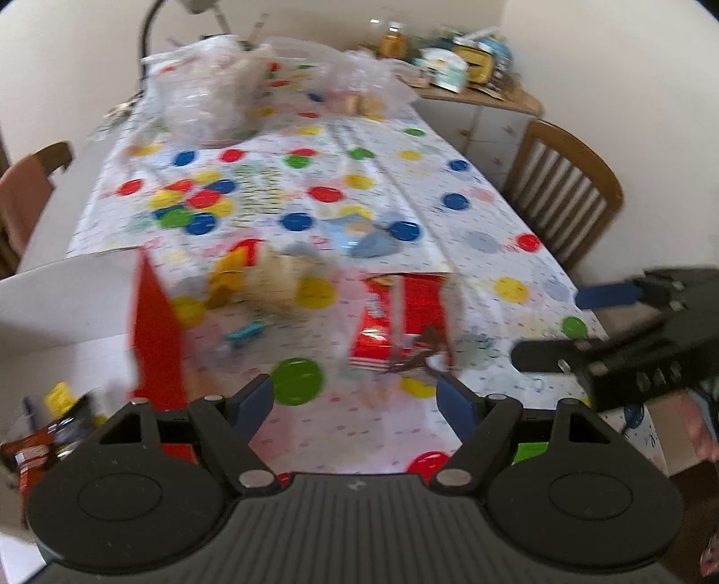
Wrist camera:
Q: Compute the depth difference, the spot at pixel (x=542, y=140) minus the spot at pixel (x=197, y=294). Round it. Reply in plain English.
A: It's 24 inches deeper.
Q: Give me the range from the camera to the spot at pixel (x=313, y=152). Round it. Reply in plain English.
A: 21 inches, roughly.
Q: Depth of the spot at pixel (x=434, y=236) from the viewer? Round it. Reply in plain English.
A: Close to 17 inches.
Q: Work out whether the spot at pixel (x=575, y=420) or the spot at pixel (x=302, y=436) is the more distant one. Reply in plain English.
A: Probably the spot at pixel (x=302, y=436).
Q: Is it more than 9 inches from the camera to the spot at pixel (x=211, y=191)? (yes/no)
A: Yes.
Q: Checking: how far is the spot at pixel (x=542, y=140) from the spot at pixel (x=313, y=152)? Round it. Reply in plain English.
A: Somewhere around 34 inches.
